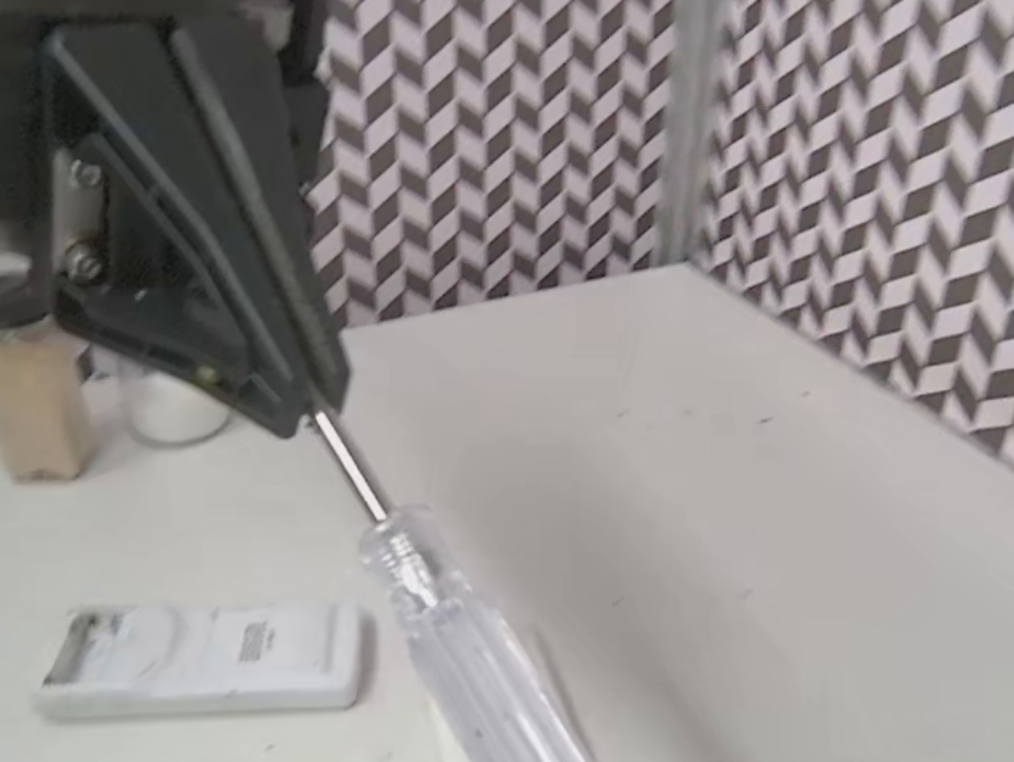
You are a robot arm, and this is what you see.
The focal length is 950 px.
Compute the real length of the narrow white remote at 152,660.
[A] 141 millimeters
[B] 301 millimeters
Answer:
A
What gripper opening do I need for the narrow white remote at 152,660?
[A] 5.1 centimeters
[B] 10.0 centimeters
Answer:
A
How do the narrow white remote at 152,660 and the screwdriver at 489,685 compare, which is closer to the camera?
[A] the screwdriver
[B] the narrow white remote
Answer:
A
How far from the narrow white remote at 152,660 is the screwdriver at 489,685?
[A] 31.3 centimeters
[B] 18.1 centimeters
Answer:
A
